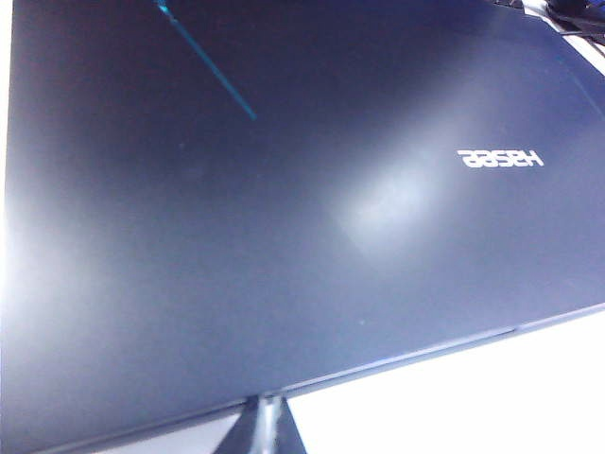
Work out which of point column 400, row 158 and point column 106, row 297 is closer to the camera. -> point column 106, row 297
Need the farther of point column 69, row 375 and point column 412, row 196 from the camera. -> point column 412, row 196
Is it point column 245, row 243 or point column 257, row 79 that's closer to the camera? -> point column 245, row 243
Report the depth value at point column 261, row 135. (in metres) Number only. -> 0.150
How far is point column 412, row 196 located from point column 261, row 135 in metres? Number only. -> 0.058
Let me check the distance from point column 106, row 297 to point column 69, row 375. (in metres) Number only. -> 0.018
